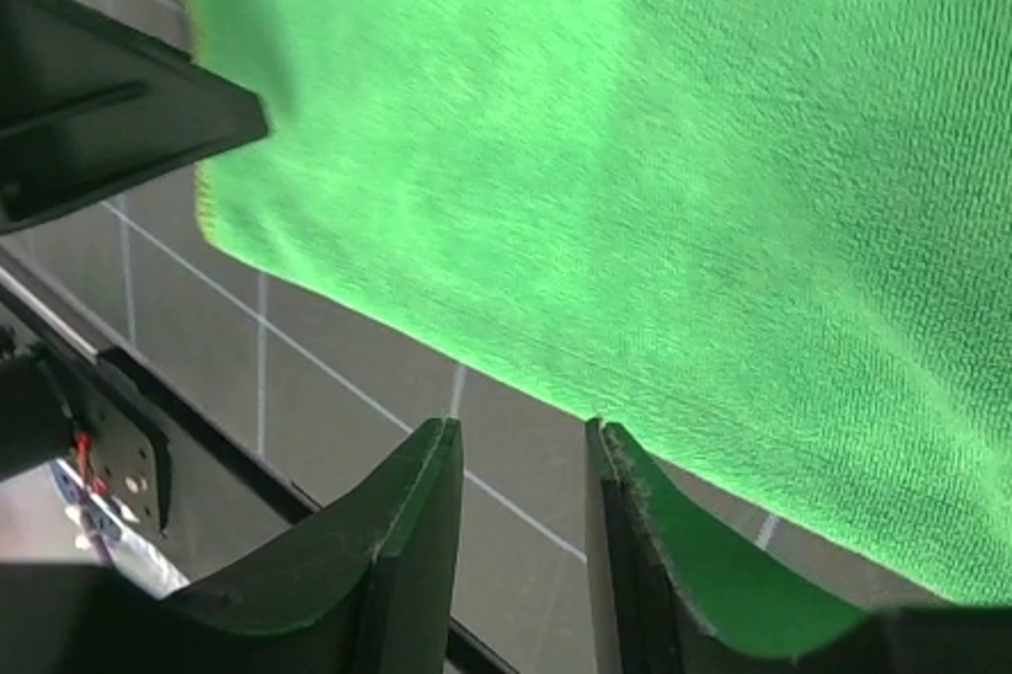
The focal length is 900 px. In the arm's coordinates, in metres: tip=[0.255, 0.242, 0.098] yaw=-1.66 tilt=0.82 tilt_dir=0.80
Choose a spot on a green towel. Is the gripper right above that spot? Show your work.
Green towel: at (839, 172)
Going straight down, the gripper lands at: (726, 320)
Offset right in the image: about 0.022 m
Offset up in the image: about 0.037 m
Image right, in the arm's axes = (cos(yaw), sin(yaw)) = (cos(-1.66), sin(-1.66)) = (-0.089, -0.996)
Image up, in the arm's axes = (-sin(yaw), cos(yaw)) = (0.996, -0.089)
Move = offset right * image right + offset up * image up = 0.022 * (-0.089, -0.996) + 0.037 * (0.996, -0.089) = (0.035, -0.025) m
New position = tip + move = (0.255, 0.242) + (0.035, -0.025) = (0.290, 0.217) m
Length of the move = sqrt(0.035^2 + (-0.025)^2) = 0.043 m
Lined up (within 0.02 m)? 0.043 >= 0.02, so no
